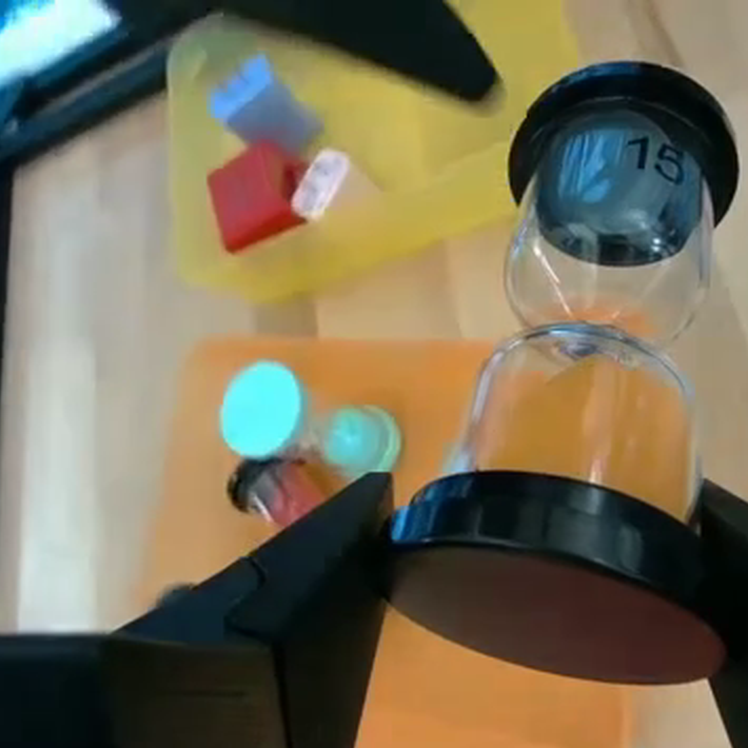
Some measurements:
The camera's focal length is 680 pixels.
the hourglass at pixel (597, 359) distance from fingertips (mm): 29
